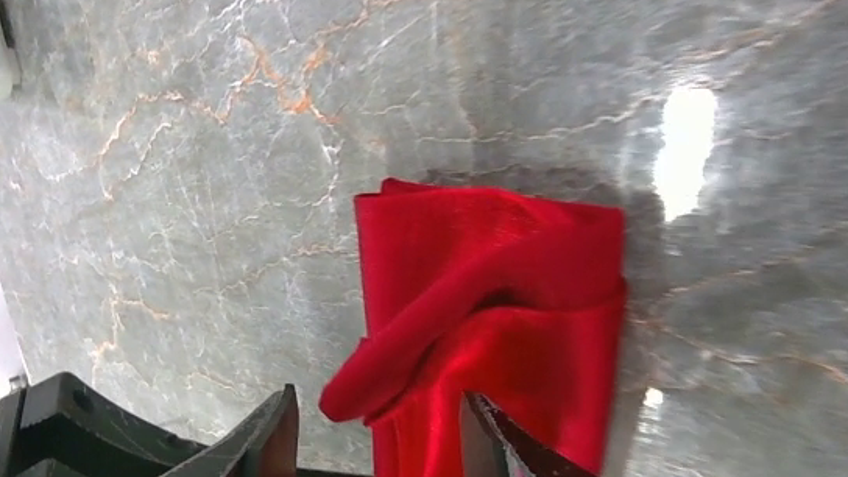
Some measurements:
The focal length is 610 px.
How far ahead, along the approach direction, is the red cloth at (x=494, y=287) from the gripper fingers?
22 mm forward.
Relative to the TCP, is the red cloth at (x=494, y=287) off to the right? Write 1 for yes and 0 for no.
1
